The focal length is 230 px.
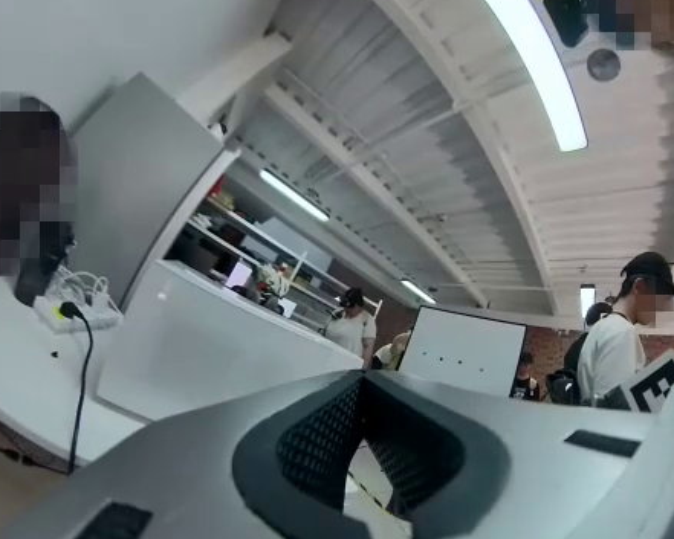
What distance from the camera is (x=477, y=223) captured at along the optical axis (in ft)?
8.559

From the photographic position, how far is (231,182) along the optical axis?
373.1cm

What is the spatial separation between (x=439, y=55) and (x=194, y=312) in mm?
1790

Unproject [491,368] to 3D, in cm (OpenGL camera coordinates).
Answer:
(139.3, -94.8, -176.9)

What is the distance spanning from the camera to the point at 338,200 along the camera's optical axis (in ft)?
12.180

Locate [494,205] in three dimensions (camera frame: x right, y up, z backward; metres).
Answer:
(1.764, 0.717, -2.177)

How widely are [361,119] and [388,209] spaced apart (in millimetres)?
1227

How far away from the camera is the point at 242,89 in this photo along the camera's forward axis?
1.416m

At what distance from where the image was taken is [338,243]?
459.5 centimetres

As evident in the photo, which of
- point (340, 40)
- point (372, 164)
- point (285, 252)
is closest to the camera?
point (340, 40)

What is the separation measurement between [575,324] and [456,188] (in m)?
3.674

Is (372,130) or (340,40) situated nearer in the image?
(340,40)

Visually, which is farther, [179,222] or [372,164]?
[372,164]

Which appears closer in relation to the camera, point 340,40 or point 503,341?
point 340,40

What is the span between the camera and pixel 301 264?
13.033 ft

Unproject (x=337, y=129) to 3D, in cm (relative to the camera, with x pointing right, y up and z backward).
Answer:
(-3.0, 155.5, -230.2)

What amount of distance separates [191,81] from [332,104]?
4.436 ft

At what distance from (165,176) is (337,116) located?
198.0 cm

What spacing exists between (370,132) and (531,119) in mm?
1503

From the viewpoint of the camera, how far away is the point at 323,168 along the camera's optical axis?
309.9cm

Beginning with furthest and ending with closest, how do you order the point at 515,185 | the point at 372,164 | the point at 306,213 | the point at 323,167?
the point at 306,213, the point at 323,167, the point at 372,164, the point at 515,185

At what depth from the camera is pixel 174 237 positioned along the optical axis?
2.618 ft

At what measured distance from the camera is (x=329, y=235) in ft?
14.757
